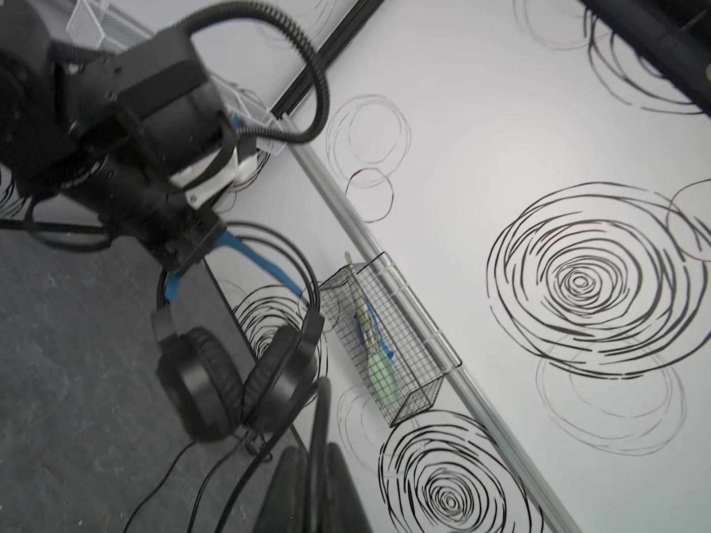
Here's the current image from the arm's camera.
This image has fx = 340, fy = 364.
Input: Quick one: lateral offset from the jaws to the headphones at (221, 403), in centimeters?
Output: 7.3 centimetres left or so.
Input: What's the depth of the earcup at (261, 378) in this frame, in centimeters?
Output: About 31.2 centimetres from the camera.
Input: To get my fingers lined up with the earcup at (261, 378), which way and how far do I move sideways, in centimeters?
Output: 4.1 centimetres left, more or less.
